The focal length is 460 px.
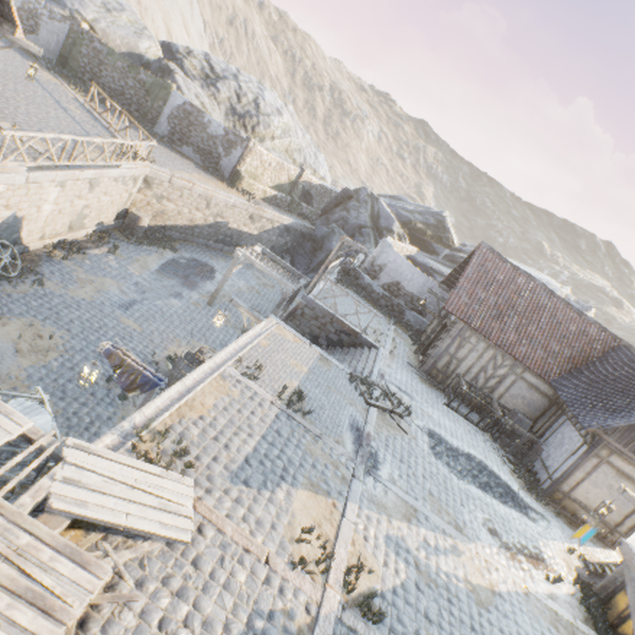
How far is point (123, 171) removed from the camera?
783 inches

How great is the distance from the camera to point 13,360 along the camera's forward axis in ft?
39.8

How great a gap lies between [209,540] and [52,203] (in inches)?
562

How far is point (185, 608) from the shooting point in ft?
19.3

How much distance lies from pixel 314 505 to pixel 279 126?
37225mm

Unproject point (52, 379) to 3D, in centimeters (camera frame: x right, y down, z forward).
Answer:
(-703, 165, 1235)

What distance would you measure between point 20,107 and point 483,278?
2053cm

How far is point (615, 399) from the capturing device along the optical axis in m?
16.2

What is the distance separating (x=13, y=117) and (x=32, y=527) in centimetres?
1733

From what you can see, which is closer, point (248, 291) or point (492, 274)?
point (492, 274)

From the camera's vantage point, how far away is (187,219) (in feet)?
85.7

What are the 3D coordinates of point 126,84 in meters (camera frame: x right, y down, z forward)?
(-12.02, -14.67, 29.28)

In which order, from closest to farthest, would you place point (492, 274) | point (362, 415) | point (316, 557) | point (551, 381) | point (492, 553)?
point (316, 557) → point (492, 553) → point (362, 415) → point (551, 381) → point (492, 274)

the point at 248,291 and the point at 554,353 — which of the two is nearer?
the point at 554,353

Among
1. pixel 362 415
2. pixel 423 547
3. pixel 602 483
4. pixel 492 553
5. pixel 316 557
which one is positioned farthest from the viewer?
pixel 602 483

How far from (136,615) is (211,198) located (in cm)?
2359

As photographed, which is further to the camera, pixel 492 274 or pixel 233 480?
pixel 492 274

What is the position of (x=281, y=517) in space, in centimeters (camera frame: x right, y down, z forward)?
(-64, 353, 818)

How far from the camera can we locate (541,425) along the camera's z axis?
1929cm

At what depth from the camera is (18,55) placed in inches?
1024

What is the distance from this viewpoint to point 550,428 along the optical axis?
18.7 meters

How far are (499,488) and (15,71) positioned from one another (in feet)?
92.7

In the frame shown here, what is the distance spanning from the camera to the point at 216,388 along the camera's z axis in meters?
10.3
